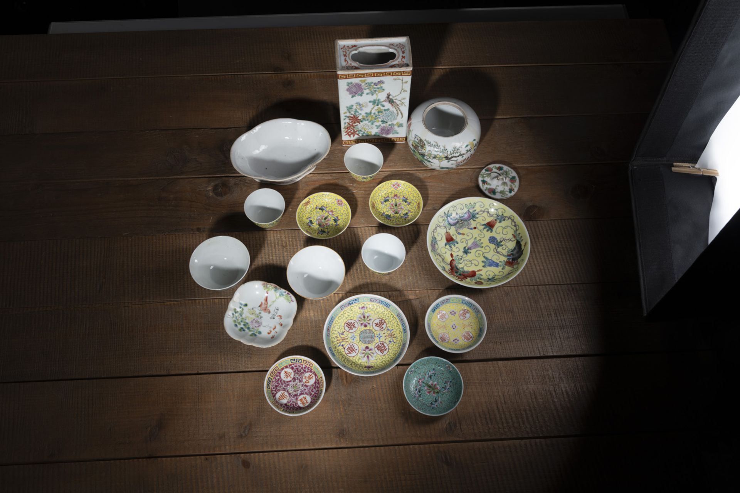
In camera coordinates, the square porcelain pillow vessel @ x=374, y=89 has a depth of 112.2cm.
Relative to the camera, the yellow saucer with floral design @ x=366, y=335 sits at a depth of 109.0cm.
Seen from the camera, the white porcelain bowl @ x=280, y=150 lies at a depth of 119.6cm.
The small yellow bowl with medallions @ x=455, y=324 is at a depth of 110.0cm.
The estimated depth of the spot at x=209, y=151 from the camera is 123.5cm.
The depth of the spot at x=360, y=272 is 113.3cm.
